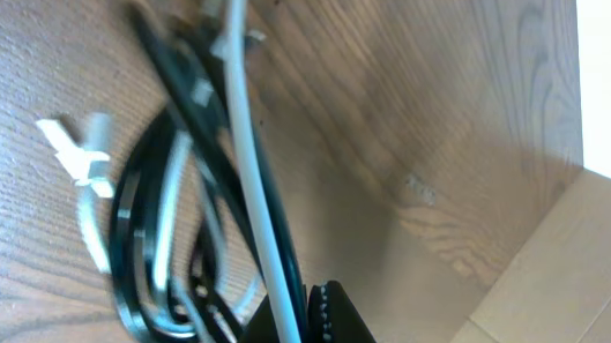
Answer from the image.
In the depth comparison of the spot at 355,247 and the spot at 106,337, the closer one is the spot at 106,337.
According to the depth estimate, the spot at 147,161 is 0.220 m from the camera.
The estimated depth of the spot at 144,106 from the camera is 0.216 m.
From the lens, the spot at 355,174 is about 0.354 m away.
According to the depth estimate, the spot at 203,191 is 0.255 m from the camera.
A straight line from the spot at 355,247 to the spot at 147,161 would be 0.258 m long.
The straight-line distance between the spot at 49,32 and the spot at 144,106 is 0.057 m.
